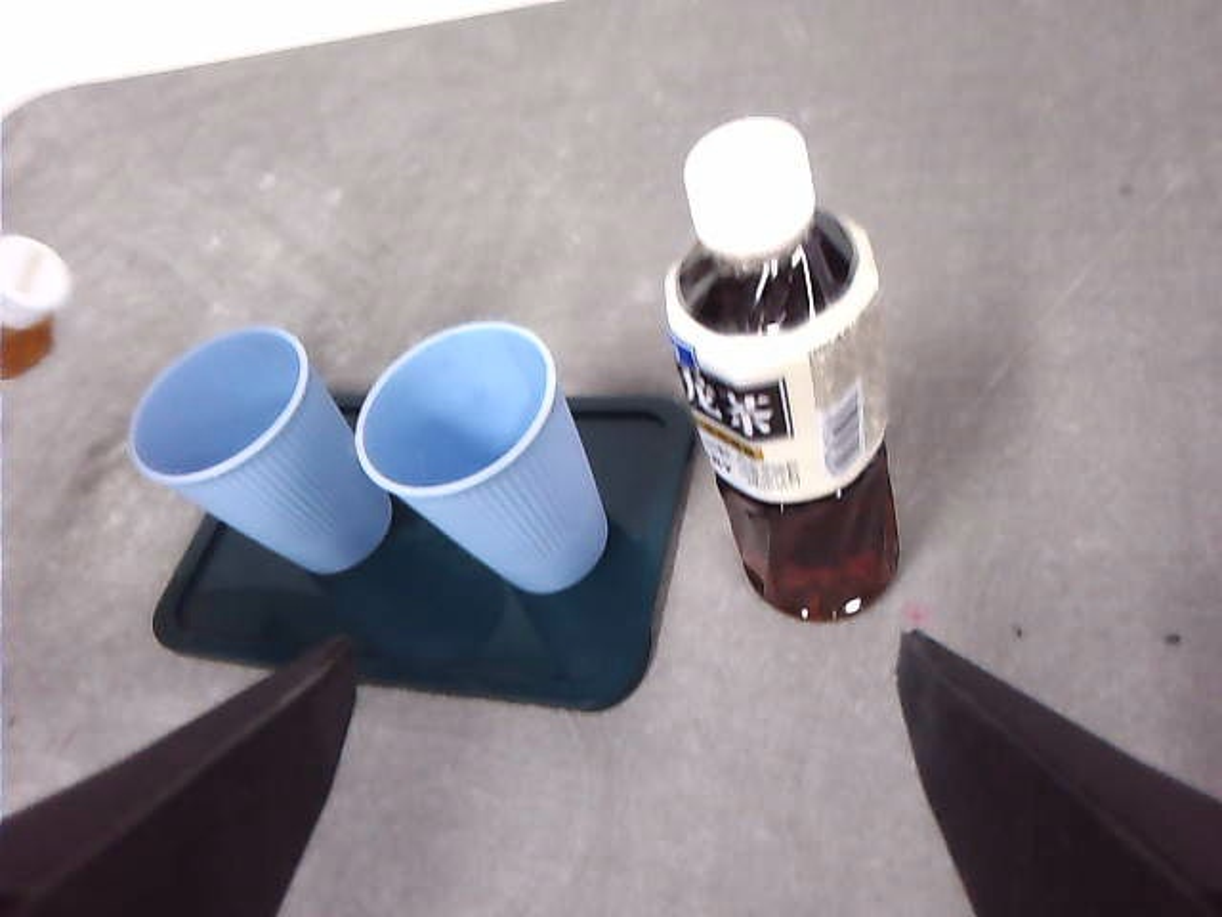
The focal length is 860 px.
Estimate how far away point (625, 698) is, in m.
0.36
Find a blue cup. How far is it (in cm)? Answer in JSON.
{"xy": [239, 428], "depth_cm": 40.3}
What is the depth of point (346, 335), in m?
0.54
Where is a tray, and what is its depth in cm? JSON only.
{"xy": [434, 621], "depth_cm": 40.2}
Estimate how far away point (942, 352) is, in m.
0.42
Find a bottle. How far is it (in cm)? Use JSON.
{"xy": [774, 319], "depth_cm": 22.4}
